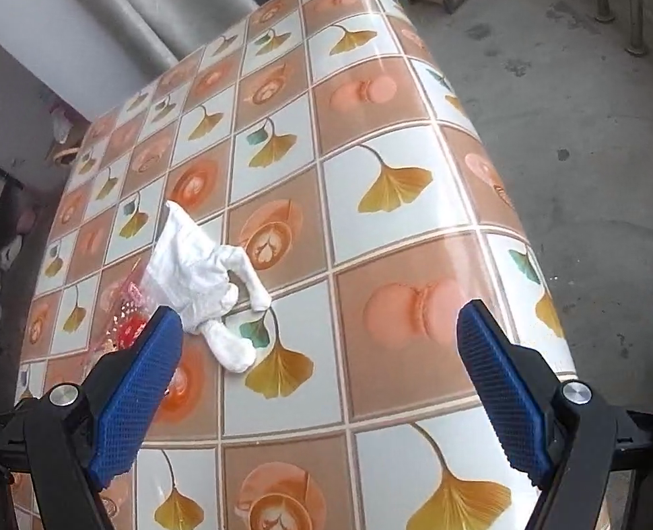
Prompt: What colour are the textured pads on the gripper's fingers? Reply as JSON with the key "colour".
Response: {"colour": "blue"}

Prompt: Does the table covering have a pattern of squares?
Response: Yes, it does.

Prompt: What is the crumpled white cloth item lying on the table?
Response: It looks like a white fabric glove.

Prompt: Depth ordering question: point (x=3, y=319) in front of the table seen at (x=389, y=136) relative to the camera? Answer yes or no.
Response: no

Prompt: In the actual world, the white glove seen at (x=200, y=281) is how far from the snack wrapper seen at (x=123, y=315) in cm? Roughly is fine.
Response: Estimated: 12 centimeters.

